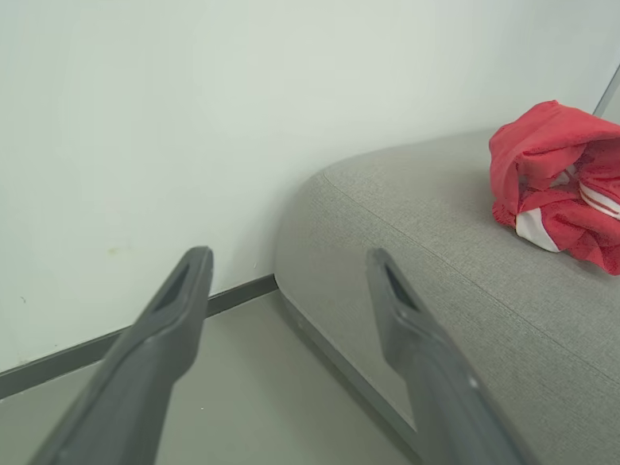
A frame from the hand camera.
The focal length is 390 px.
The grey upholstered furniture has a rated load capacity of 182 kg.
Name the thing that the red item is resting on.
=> The red item is resting on the grey upholstered seat.
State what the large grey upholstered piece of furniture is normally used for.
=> sitting on
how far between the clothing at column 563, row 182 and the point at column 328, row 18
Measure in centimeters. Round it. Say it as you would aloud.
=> thirty-seven centimetres
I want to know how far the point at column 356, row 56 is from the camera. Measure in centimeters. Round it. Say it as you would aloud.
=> sixty-two centimetres
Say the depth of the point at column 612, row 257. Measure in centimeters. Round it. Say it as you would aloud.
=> forty-four centimetres
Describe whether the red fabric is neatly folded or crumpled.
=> crumpled
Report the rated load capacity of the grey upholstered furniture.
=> 182 kg
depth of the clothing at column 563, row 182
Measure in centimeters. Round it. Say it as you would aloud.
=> forty-six centimetres
